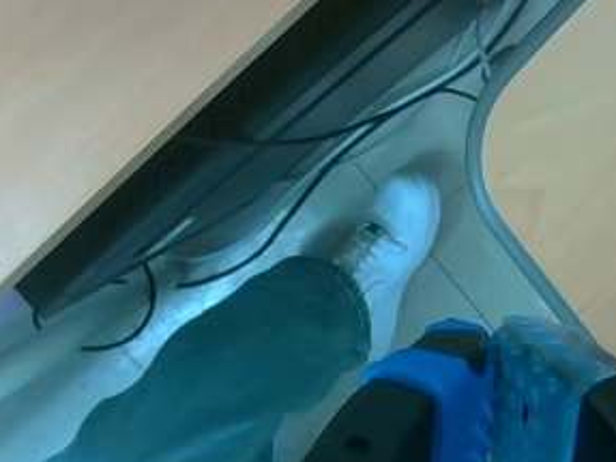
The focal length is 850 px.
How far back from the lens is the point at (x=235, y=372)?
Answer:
The z-distance from the camera to the point at (x=235, y=372) is 88.6 cm.
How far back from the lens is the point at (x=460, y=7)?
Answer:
The z-distance from the camera to the point at (x=460, y=7) is 78.3 cm.
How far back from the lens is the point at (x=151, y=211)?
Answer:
The z-distance from the camera to the point at (x=151, y=211) is 64.0 cm.
